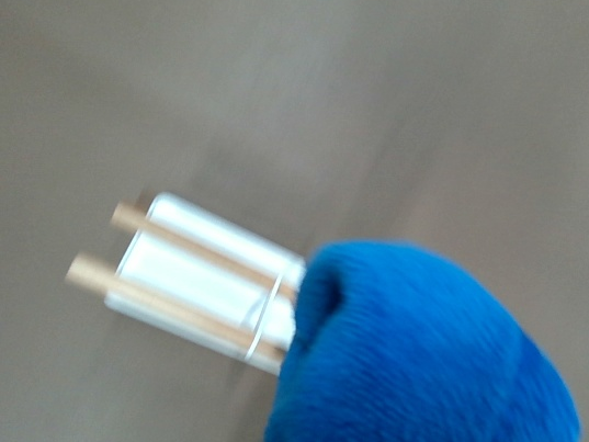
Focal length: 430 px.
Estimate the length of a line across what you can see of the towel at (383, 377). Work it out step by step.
Real size: about 7.3 cm
Opposite edges: (279, 377), (561, 377)
Apparent size = 561 - 279 = 282 px
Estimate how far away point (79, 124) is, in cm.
37.1
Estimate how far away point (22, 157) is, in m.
0.359
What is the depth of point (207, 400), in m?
0.398
